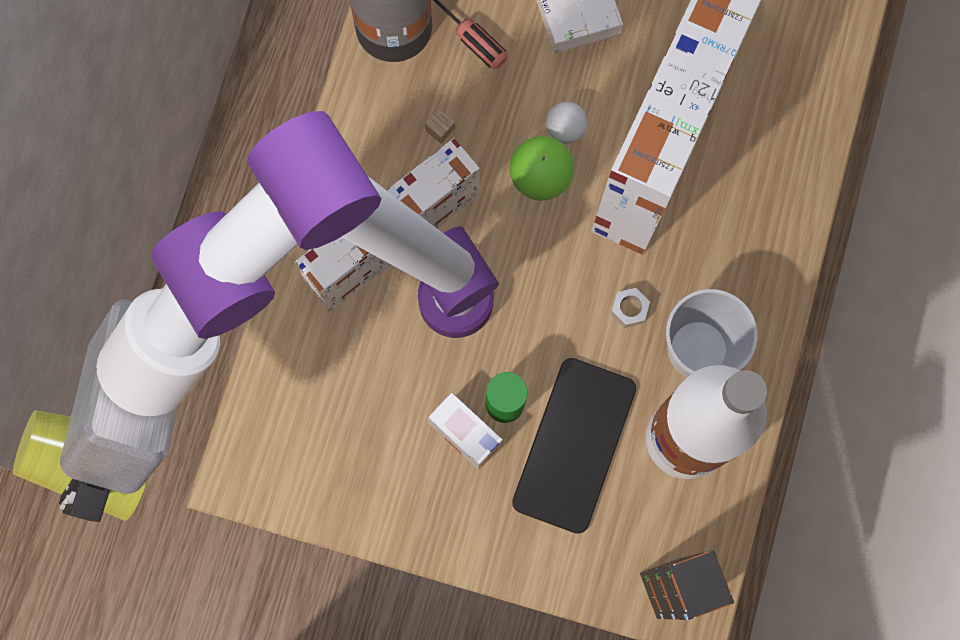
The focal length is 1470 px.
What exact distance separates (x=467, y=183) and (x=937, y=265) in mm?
652

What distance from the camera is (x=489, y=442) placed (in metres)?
1.32

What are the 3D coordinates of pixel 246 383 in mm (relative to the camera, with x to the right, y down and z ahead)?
(-219, 60, 1376)

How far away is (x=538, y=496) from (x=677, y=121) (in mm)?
369

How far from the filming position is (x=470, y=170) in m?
1.32

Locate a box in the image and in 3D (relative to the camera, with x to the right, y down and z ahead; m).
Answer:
[465, 430], at (-0.013, 0.100, 1.323)

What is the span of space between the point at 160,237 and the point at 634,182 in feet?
3.93

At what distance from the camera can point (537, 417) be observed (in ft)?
4.50

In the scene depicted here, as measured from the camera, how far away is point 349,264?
130.6 cm

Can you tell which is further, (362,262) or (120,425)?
(362,262)

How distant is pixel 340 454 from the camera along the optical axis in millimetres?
1364

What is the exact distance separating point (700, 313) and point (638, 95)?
230mm

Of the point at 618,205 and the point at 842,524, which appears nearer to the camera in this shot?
the point at 618,205

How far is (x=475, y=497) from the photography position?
135.7cm

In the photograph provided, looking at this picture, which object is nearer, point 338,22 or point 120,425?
point 120,425

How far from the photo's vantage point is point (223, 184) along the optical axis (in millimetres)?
2309

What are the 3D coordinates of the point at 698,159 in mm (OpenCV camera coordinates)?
(212, -155, 1423)

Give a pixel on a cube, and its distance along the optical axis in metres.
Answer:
(440, 126), 1.405 metres

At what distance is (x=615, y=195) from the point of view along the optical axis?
1269 millimetres
